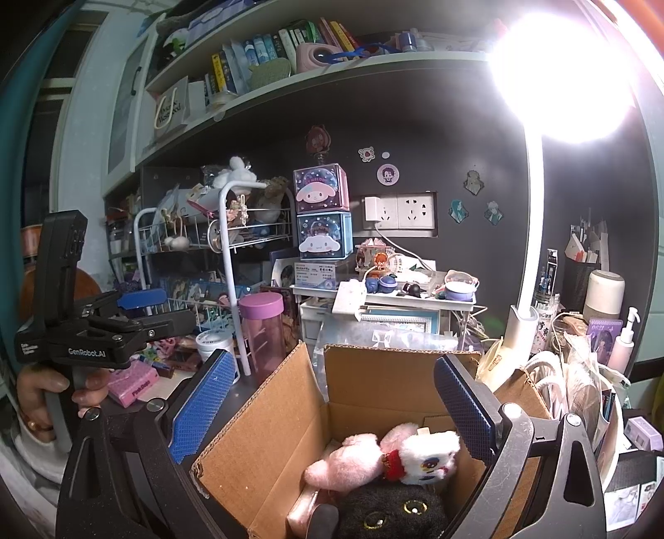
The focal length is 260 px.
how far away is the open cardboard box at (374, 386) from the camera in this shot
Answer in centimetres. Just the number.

20.7

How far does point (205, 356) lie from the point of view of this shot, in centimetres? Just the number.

40.6

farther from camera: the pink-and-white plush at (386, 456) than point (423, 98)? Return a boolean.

False

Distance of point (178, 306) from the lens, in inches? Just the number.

21.2

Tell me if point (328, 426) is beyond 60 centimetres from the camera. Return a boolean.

False

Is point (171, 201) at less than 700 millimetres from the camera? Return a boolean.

True

